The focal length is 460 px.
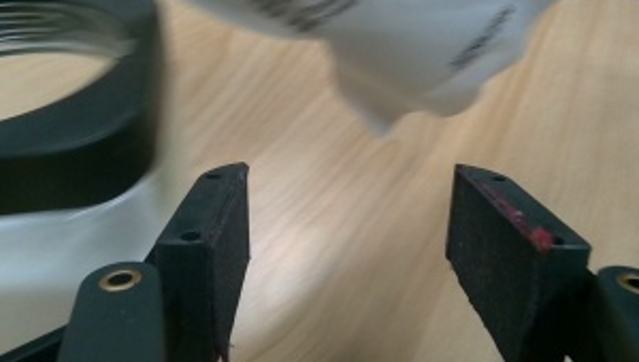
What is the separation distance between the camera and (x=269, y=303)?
14.9 cm

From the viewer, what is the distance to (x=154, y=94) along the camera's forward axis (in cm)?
9.0

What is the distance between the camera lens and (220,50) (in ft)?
0.869

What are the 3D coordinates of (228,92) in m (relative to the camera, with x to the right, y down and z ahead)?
(-0.046, -0.045, 0.233)

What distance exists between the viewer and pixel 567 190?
19.8 centimetres

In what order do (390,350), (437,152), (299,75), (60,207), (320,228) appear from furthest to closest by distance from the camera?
(299,75), (437,152), (320,228), (390,350), (60,207)

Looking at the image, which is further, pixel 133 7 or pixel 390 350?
pixel 390 350

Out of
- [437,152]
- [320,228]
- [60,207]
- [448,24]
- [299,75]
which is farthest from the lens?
[299,75]

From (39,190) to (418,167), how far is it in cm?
15.4

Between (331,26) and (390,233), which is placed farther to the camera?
(390,233)

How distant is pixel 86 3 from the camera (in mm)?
114

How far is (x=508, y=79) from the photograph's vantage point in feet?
0.857

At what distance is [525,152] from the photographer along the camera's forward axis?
8.45 inches

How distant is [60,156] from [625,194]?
0.211 metres

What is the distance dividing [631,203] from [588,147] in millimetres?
35

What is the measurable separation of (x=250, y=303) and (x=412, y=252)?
0.198ft

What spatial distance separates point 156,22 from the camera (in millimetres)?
109

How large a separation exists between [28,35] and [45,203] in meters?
0.064

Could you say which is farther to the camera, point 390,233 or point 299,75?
point 299,75

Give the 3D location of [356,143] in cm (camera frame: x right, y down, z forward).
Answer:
(1.7, -1.7, 21.1)

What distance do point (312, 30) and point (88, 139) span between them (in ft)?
0.192

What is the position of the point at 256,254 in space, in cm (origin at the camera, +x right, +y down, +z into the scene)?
(-2.2, 2.6, 16.2)

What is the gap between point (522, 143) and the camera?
219 mm
